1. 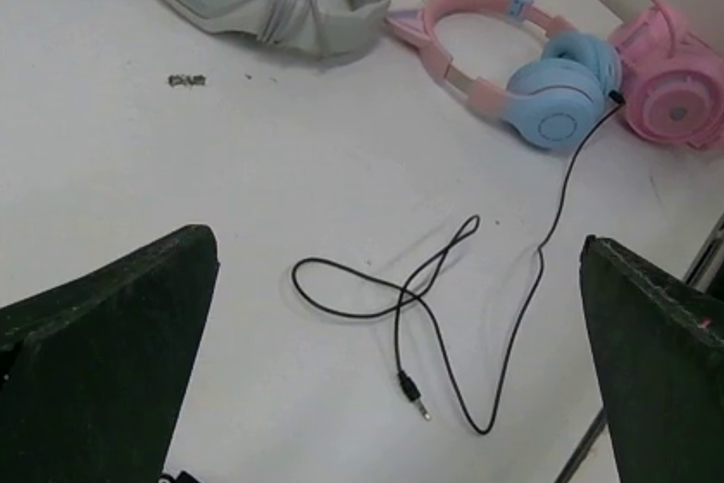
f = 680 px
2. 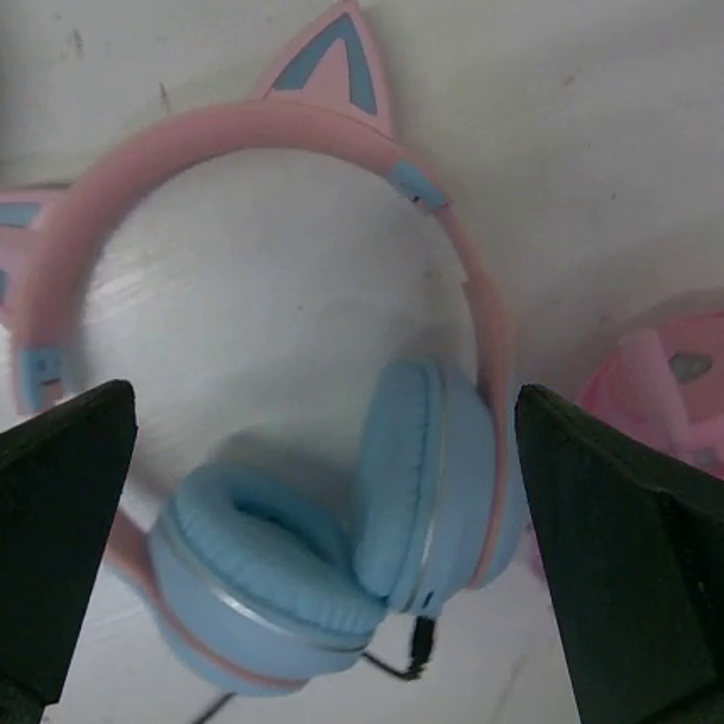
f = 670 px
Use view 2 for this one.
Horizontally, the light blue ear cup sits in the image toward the left.
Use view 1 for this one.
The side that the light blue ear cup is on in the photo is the right.
